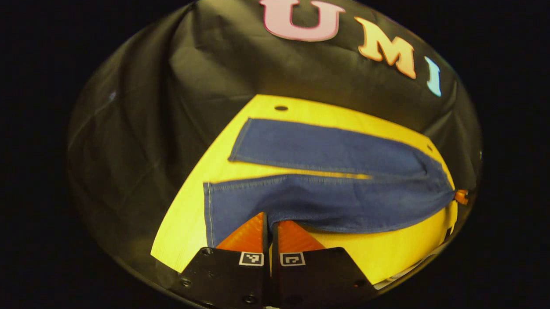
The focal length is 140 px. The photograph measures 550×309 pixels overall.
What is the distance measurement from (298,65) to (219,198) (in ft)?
1.837

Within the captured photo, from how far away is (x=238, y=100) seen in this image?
23.24 inches

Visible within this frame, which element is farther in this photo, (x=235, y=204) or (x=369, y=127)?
(x=369, y=127)

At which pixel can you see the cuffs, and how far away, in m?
[209, 213], 0.183 m

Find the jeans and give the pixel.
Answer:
(395, 199)

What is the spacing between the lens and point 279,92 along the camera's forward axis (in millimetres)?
565

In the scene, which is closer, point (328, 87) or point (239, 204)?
point (239, 204)

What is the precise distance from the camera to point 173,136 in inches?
22.17

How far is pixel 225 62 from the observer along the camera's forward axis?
1.463 ft

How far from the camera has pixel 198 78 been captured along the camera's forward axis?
0.475 metres

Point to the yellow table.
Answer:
(387,257)

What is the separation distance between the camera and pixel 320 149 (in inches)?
12.62

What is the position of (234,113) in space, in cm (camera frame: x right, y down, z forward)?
(-19.5, -22.5, 63.7)

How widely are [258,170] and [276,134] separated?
0.131 meters

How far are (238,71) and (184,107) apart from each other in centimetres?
32.7

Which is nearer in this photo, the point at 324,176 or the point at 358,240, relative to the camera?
the point at 358,240

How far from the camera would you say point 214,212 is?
0.186 m

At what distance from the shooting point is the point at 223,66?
18.09 inches

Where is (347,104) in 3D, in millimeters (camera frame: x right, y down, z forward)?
(324, -254, 533)

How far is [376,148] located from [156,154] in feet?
2.709
